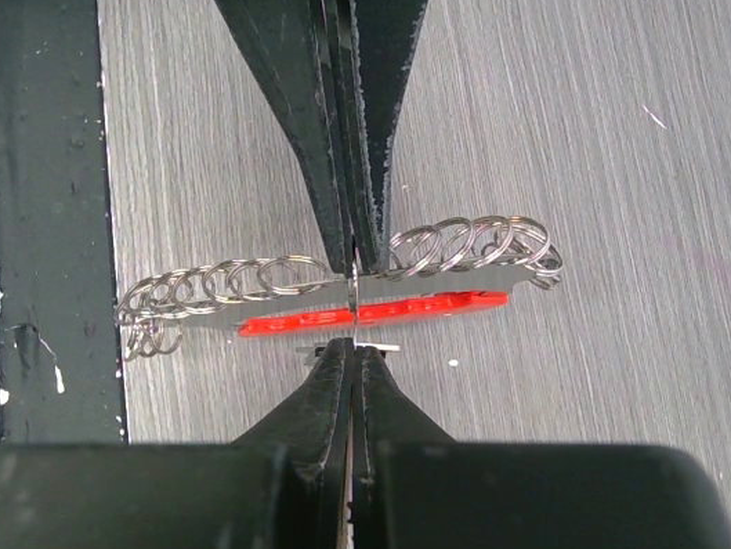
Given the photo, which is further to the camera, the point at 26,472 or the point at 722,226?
the point at 722,226

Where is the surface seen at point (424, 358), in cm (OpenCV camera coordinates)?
(3.6, 5.1, 32.8)

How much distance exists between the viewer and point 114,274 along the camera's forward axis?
0.297 meters

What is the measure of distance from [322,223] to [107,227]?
0.216 meters

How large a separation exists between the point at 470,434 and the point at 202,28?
0.972 ft

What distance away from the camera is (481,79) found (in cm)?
37.0

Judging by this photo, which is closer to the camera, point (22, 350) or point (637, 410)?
point (22, 350)

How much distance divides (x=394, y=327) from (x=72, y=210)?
19.4 cm

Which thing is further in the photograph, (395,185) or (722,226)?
(722,226)

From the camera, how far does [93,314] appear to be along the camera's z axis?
29.0 cm

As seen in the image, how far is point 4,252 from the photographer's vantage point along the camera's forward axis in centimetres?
28.5

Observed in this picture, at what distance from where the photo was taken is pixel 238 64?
333 mm

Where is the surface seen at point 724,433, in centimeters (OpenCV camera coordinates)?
(24.7, 10.9, 36.7)

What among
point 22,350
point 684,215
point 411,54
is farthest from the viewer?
point 684,215

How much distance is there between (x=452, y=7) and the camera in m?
0.374

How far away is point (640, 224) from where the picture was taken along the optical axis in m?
0.380

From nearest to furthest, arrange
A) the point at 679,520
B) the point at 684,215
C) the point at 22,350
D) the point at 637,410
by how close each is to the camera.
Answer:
the point at 679,520 < the point at 22,350 < the point at 637,410 < the point at 684,215

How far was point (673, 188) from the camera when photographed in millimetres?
392

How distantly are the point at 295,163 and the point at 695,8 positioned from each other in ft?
1.128

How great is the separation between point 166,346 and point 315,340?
0.271 feet

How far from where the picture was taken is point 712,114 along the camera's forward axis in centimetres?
41.1

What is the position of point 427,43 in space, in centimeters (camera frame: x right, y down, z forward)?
(4.1, -15.4, 36.5)

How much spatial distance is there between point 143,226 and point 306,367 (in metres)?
0.122
